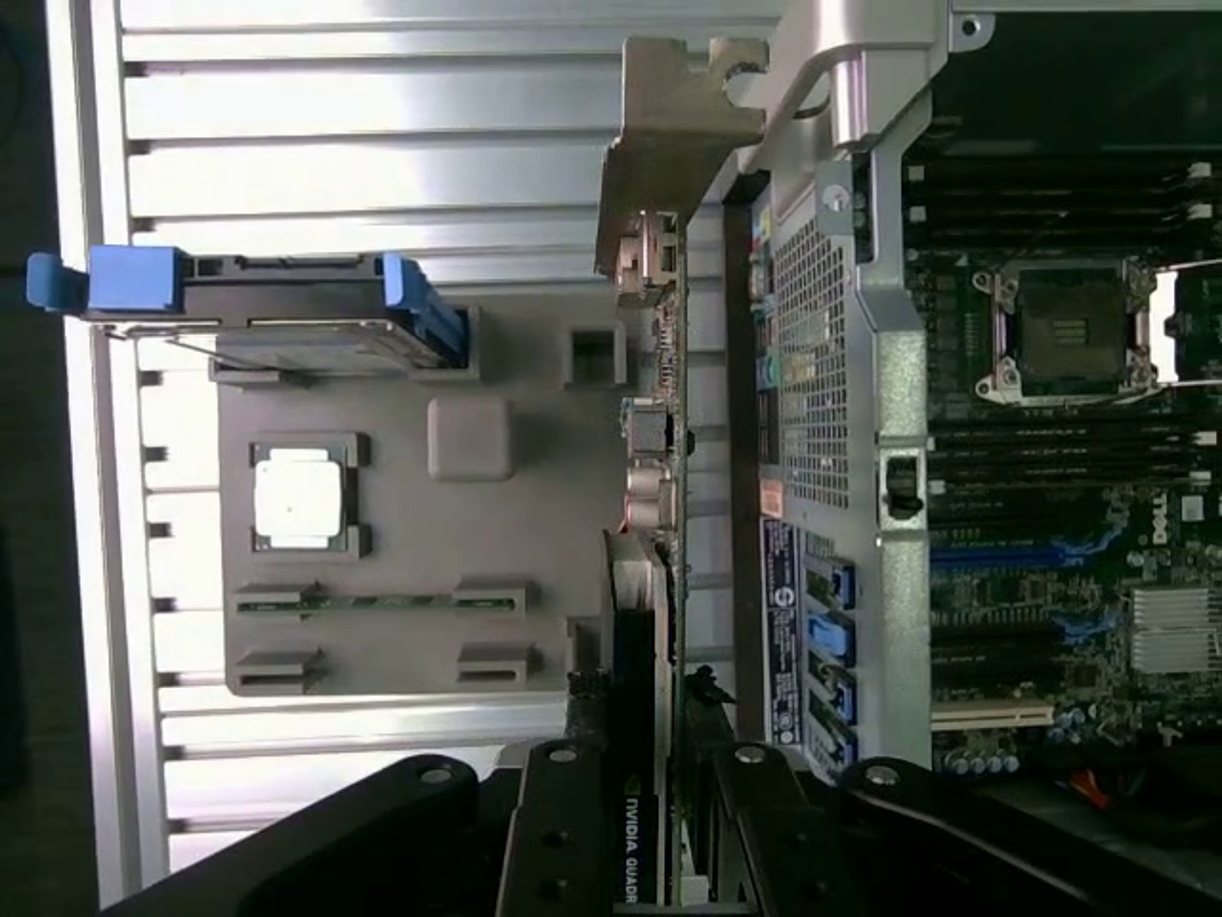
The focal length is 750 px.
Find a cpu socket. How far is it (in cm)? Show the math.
Position in the image: (1072, 319)
Opposite edges: (993, 335), (1148, 330)
Apparent size = sqrt((1148 - 993)^2 + (335 - 330)^2) = 155 px
Actual size: about 8.2 cm
Distance from the camera = focal length * actual size / apparent size = 750 * 8.2 / 155 = 39.7 cm
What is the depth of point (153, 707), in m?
0.399
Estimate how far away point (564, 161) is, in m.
0.397
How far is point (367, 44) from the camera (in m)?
0.392
